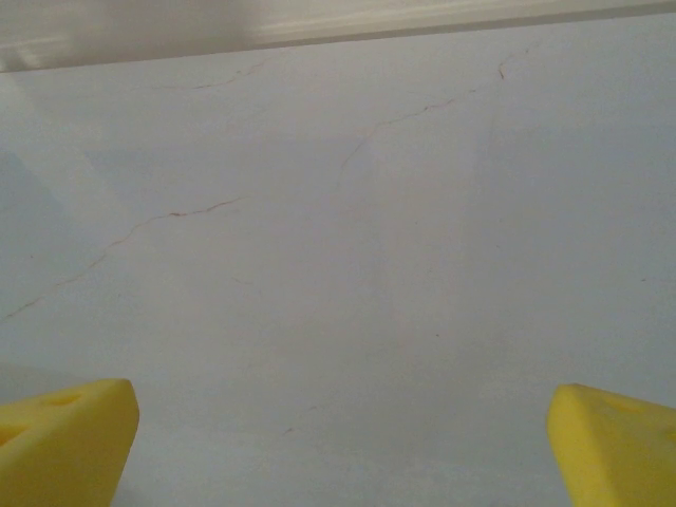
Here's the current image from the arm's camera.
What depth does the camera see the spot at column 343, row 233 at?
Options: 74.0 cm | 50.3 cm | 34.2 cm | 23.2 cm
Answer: 23.2 cm
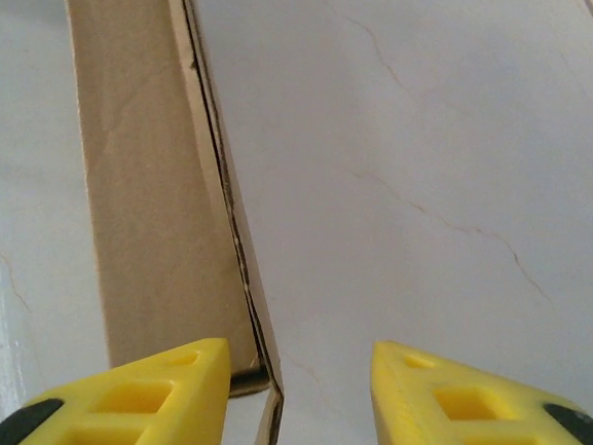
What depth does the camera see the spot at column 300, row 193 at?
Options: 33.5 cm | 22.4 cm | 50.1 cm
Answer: 33.5 cm
